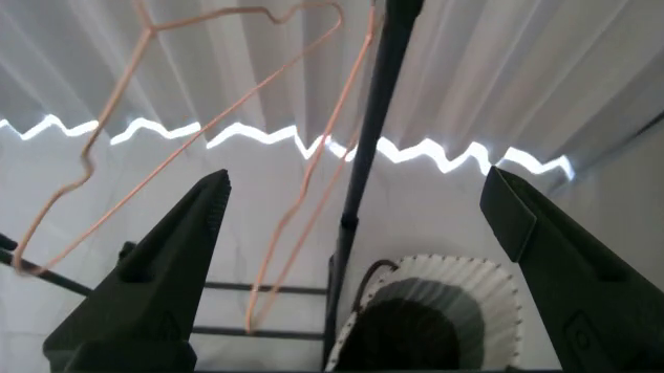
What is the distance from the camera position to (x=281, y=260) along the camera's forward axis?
1203mm

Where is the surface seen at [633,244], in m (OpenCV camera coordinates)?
(0.932, 0.180, 1.036)

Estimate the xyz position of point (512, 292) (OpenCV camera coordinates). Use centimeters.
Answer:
(39.9, 23.6, 74.7)

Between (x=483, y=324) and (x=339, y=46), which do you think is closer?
(x=483, y=324)

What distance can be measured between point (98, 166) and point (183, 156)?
0.329 metres

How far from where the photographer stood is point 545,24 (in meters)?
0.884

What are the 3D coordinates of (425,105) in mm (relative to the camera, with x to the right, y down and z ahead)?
(330, -289, 1203)

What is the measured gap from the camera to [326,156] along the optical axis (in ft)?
4.598

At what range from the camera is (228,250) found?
1.206 m

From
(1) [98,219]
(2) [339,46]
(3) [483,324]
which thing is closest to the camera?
(3) [483,324]

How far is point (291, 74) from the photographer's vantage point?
1117 mm

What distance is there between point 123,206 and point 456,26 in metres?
1.275

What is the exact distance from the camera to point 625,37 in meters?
0.889

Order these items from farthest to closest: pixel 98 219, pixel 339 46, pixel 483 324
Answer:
pixel 98 219 > pixel 339 46 > pixel 483 324

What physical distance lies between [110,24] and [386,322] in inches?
47.16

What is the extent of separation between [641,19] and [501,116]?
43.9 centimetres

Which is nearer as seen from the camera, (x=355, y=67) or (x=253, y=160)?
(x=355, y=67)

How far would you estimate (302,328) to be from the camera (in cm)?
109.6

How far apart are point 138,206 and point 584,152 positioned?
1676mm

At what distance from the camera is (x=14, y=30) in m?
0.972

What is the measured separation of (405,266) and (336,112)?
66.0 cm

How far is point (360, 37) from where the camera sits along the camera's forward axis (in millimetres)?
967
